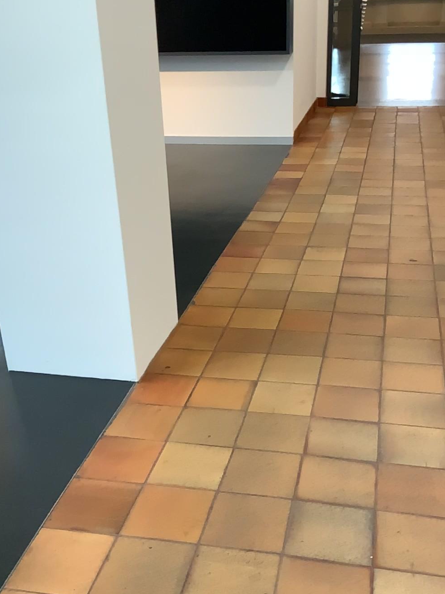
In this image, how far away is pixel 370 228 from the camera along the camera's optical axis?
4.72 m

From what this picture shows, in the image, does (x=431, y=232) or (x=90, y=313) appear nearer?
(x=90, y=313)

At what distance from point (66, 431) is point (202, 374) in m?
0.64

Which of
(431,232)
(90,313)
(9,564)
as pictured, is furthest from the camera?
(431,232)

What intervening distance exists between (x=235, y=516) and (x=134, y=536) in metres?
0.31

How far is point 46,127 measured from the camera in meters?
2.65

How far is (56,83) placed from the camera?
2.58 m

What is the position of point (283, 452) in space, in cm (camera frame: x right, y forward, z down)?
(21, 248, 54)

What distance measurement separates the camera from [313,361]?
3091mm

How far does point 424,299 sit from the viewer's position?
3.65 metres

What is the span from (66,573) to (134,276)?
127cm

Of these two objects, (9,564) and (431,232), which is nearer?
(9,564)

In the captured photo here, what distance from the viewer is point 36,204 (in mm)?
2782

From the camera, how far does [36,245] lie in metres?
2.85

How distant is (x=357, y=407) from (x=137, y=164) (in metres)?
1.29

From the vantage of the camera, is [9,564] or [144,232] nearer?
[9,564]

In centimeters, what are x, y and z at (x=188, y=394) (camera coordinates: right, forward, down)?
(-14, 287, 39)

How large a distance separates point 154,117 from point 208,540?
1735 millimetres

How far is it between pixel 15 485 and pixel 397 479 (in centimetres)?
126

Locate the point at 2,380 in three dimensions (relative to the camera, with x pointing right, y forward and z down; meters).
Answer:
(-0.93, 3.04, 0.36)

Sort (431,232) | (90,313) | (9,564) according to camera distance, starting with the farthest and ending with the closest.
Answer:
(431,232), (90,313), (9,564)

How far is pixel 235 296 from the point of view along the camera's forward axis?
12.5 ft

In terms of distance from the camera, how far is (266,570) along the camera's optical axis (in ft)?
6.42
